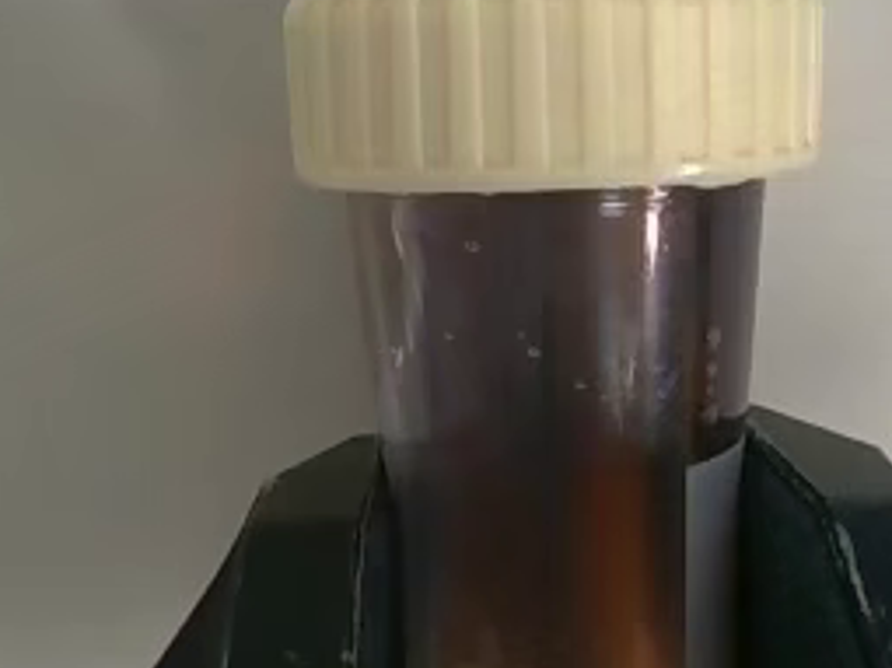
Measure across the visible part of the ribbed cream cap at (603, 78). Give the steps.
True size ≈ 3.1 cm
Opposite edges: (292, 78), (816, 78)
Size in the image = 816 - 292 = 524 px
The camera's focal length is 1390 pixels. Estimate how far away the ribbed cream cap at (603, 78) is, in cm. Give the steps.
Distance = focal length · true size / size in the image = 1390 · 3.1 / 524 = 8.2 cm
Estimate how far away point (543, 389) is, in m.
0.08
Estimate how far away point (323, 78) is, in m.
0.08
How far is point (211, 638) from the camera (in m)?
0.07
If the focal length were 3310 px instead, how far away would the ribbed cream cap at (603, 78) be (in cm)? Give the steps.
Distance = focal length · true size / size in the image = 3310 · 3.1 / 524 = 19.6 cm
